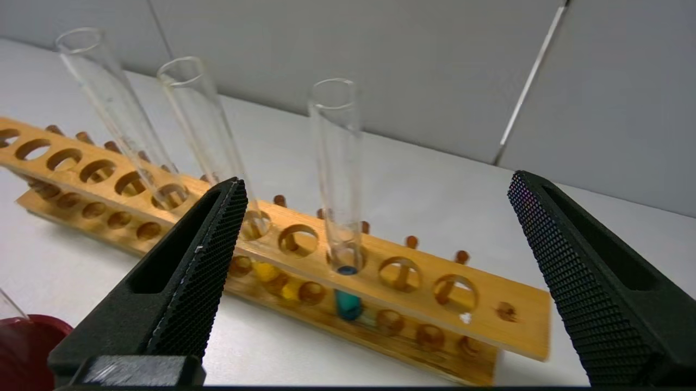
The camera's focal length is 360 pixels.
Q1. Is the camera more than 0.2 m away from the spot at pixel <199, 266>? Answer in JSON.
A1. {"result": false}

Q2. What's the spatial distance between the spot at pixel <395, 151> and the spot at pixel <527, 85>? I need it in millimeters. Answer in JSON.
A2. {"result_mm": 136}

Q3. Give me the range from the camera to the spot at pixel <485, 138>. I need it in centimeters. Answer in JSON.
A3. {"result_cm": 34.4}

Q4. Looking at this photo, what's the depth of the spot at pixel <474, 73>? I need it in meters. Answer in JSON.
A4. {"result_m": 0.301}

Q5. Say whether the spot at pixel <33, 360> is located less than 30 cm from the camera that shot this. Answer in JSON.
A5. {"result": true}

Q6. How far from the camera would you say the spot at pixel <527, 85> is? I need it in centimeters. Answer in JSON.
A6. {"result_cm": 29.1}

